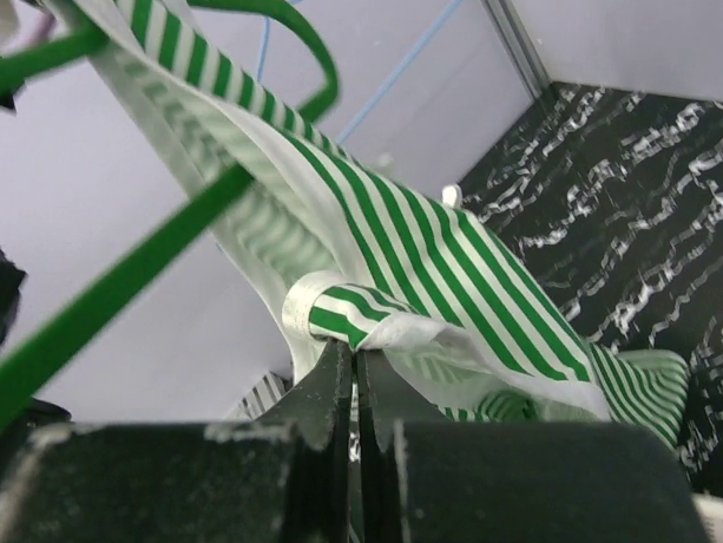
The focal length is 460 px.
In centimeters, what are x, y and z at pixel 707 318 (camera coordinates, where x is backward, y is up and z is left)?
(-47.4, -4.8, -35.9)

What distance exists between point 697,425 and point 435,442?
520 millimetres

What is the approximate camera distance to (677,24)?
1.859 feet

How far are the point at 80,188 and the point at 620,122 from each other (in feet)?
2.54

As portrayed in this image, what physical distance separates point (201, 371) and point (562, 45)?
81.8 cm

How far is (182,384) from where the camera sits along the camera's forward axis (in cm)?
81.0

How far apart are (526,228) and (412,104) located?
27.8 cm

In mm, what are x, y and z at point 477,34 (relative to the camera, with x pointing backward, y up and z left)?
(-762, 389, -190)

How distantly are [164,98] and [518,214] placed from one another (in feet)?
2.06

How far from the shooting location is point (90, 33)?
15.2cm

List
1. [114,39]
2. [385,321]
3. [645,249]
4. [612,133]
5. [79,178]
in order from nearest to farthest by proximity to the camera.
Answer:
[385,321] → [114,39] → [645,249] → [79,178] → [612,133]

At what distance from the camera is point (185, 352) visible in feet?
2.58

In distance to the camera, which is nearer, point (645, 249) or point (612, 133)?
point (645, 249)

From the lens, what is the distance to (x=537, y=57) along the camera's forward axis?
0.81 meters

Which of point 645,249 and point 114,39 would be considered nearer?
point 114,39

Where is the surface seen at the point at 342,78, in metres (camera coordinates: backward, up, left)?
(-0.700, 0.291, 0.029)

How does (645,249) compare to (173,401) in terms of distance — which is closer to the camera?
(645,249)

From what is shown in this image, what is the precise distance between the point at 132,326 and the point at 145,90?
64.4 centimetres

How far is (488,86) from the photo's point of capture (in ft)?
2.67

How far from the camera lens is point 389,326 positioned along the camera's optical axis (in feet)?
0.43

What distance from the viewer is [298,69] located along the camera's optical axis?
0.67m

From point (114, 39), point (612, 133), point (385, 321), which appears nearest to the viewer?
point (385, 321)

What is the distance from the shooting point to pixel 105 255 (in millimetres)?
662
